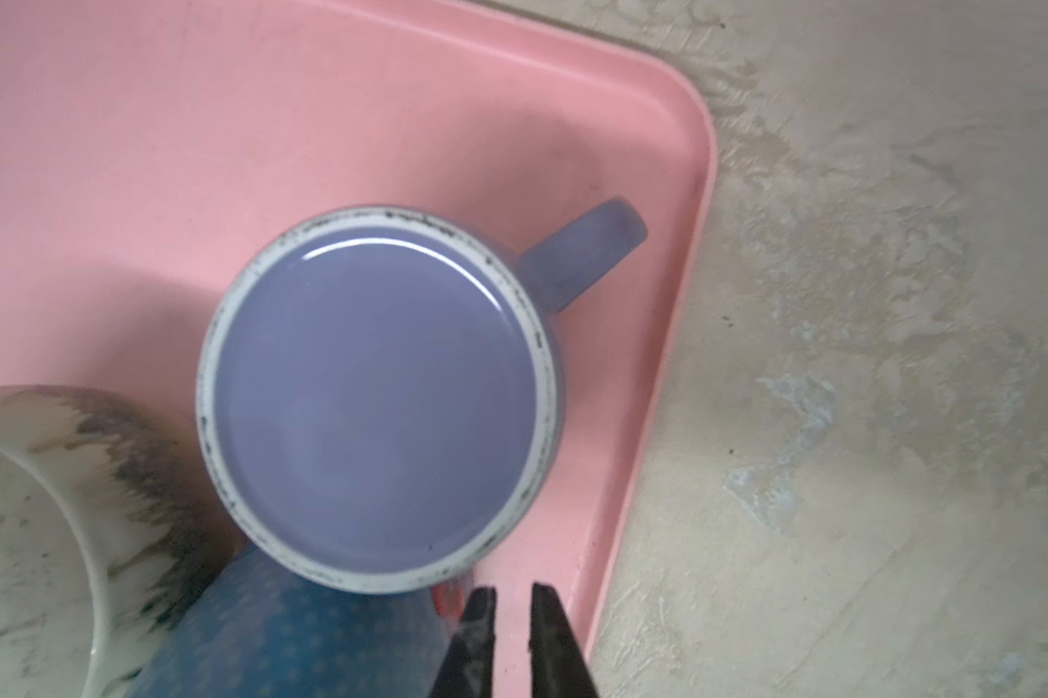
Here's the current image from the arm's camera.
the purple mug width	72mm.
the pink tray at [114, 98] / the purple mug at [380, 375] distance	179mm.
farther object (the pink tray | the purple mug)	The pink tray.
